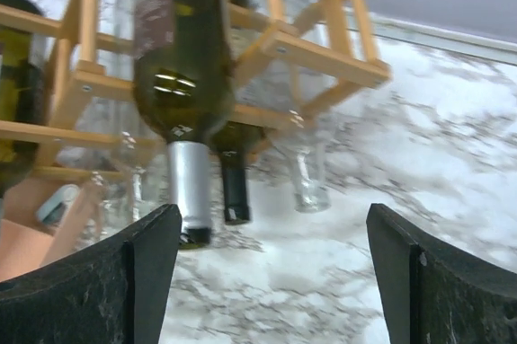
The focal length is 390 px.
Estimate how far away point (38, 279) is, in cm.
7.9
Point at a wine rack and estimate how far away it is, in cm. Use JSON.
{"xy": [78, 82], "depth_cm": 28.7}
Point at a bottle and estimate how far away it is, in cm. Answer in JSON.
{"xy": [182, 55], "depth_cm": 26.0}
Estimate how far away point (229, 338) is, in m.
0.44
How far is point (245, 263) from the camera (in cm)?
46.5
